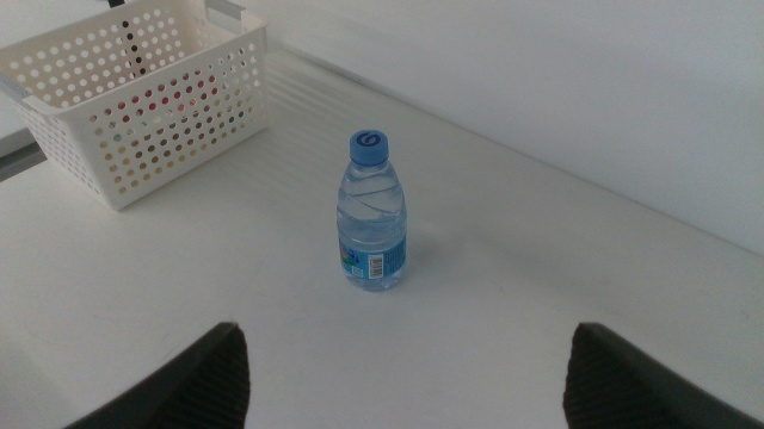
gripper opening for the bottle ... 58mm
